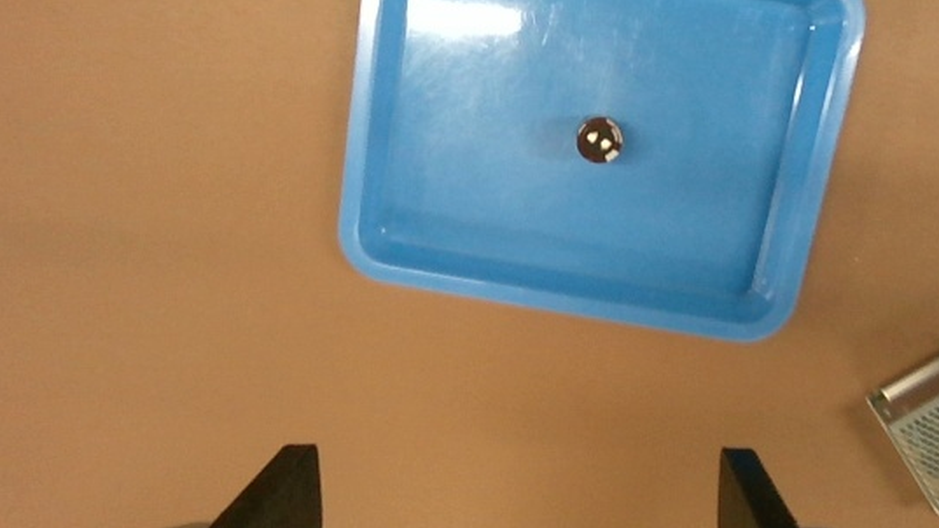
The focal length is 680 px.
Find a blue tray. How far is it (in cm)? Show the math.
Pixel: (514, 27)
Opposite edges: (356, 80), (828, 160)
Apparent size = sqrt((828 - 356)^2 + (160 - 80)^2) = 479 px
True size: about 33.1 cm
Depth = focal length * true size / apparent size = 680 * 33.1 / 479 = 47.0 cm
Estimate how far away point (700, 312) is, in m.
0.499
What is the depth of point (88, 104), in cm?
49.6
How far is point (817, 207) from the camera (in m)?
0.476
